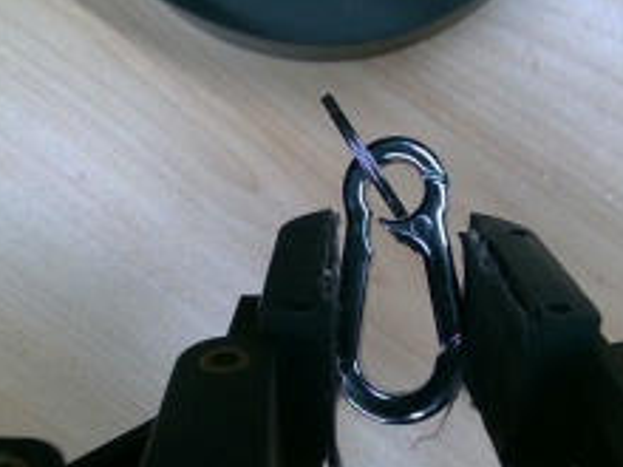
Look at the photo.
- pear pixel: Pear not found.
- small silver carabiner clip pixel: 400,275
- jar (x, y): Can't see any jar.
